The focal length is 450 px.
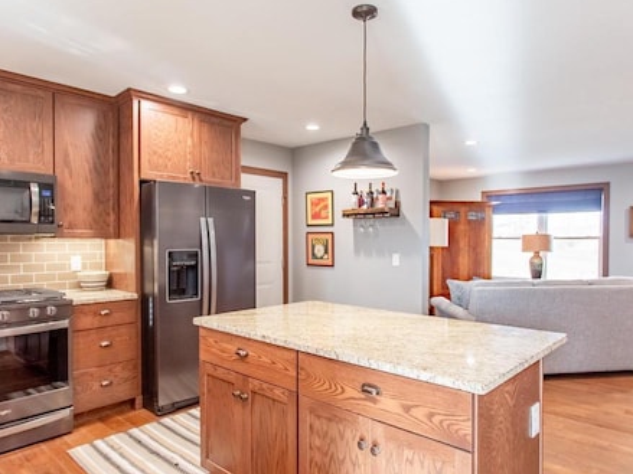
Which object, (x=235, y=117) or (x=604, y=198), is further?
(x=604, y=198)

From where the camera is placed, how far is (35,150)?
3.26 m

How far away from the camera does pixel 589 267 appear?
23.0 ft

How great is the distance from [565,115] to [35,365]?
4.64 meters

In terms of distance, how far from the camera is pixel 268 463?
1959 mm

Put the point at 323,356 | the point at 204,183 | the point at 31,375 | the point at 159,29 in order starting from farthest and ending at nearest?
the point at 204,183 > the point at 31,375 > the point at 159,29 > the point at 323,356

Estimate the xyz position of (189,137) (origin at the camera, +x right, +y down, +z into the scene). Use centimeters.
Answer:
(-104, -81, 380)

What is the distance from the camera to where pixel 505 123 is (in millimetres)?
4334

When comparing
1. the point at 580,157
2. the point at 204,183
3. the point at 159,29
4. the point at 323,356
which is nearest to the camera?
the point at 323,356

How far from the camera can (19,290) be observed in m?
3.33

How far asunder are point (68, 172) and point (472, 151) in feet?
14.9

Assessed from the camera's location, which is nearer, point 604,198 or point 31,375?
point 31,375

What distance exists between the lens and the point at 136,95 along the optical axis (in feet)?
11.4

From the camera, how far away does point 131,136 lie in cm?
349

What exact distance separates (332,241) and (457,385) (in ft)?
12.1

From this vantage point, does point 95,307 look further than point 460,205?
No

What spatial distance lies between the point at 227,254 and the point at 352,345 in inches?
87.4

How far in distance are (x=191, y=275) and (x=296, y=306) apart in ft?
3.85

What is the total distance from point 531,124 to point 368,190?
1704 millimetres

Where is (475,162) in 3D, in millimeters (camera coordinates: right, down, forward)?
(2328, -1091, 6567)

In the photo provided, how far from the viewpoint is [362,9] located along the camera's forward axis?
221cm

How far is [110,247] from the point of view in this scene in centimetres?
380

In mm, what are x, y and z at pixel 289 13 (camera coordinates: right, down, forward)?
(-134, -1116, 2313)
